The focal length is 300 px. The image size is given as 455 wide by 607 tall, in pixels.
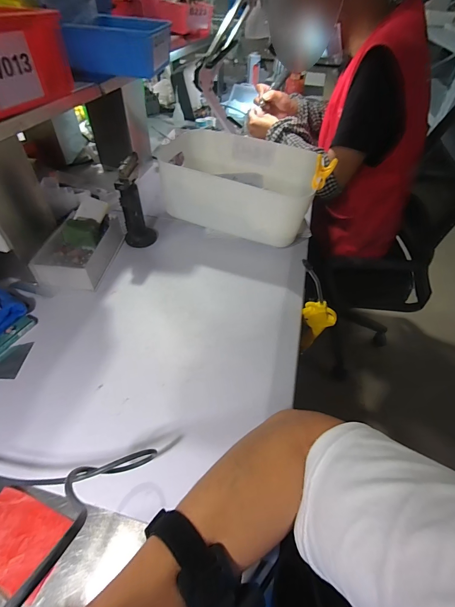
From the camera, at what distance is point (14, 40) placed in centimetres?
33.5

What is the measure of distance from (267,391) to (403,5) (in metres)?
0.875

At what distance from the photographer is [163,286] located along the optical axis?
500 millimetres

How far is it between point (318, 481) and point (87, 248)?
48.0cm

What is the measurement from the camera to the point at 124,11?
940mm

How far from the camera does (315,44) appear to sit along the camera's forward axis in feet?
2.538

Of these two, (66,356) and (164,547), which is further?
(66,356)

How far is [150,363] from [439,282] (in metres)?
1.596

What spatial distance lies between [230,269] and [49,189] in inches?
13.61

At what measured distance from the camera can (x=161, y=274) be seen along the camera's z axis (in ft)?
1.718

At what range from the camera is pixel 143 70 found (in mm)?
515

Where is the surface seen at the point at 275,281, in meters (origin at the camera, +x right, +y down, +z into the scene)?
(0.086, -0.039, 0.528)

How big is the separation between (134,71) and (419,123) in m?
0.650

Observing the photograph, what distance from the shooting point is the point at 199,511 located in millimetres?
228

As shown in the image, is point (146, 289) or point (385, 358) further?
point (385, 358)

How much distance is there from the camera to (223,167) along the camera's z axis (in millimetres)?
690

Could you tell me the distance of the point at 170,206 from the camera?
1.971ft

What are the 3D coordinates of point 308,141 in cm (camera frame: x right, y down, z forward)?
(22.5, -44.9, 82.2)

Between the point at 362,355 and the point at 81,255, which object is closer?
the point at 81,255

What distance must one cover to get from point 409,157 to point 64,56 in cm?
75.3

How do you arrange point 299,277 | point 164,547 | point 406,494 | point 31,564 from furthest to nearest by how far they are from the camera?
point 299,277, point 31,564, point 164,547, point 406,494

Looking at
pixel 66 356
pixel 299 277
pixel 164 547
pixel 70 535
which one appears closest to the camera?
pixel 70 535

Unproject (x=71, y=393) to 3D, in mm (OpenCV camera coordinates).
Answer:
(-194, 112, 370)
